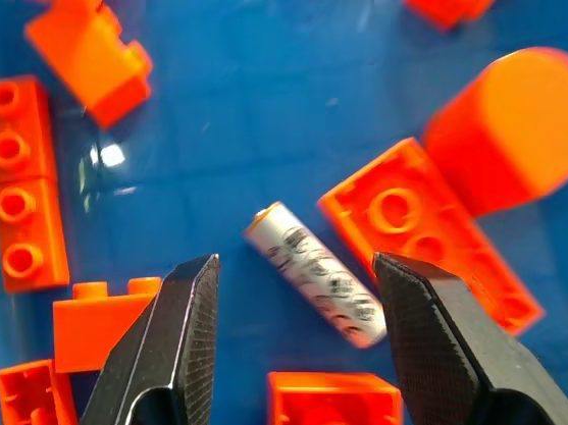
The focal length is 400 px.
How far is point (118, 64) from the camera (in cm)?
12.5
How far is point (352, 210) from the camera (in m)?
0.123
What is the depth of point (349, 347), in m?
0.123
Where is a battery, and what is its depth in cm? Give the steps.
Location: (316, 275)
Endpoints: (302, 293), (337, 258)
Span in the image = √((337 - 302)² + (293 - 258)²) = 49 px
Real span ≈ 1.5 cm
Distance from the camera = focal length × real span / span in the image = 400 × 1.5 / 49 = 12.2 cm
